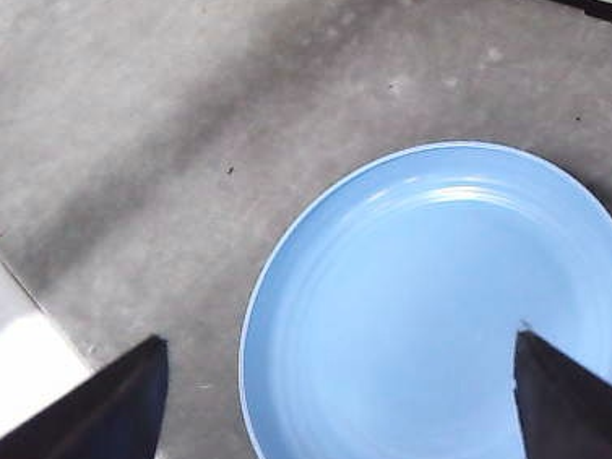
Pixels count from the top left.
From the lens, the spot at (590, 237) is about 0.328 meters away.
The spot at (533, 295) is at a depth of 0.342 meters.
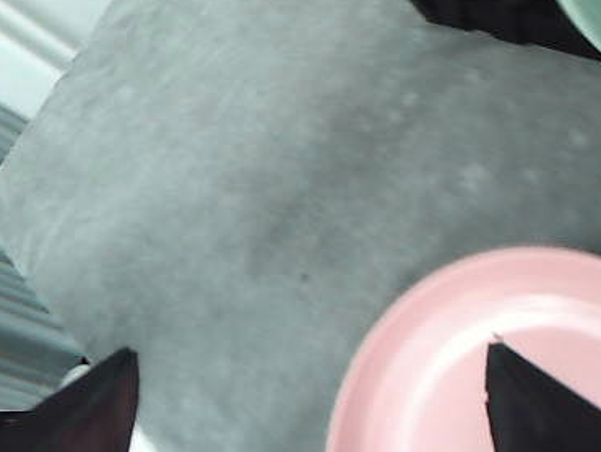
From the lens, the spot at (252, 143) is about 0.567 meters away.
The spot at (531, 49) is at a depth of 0.435 meters.
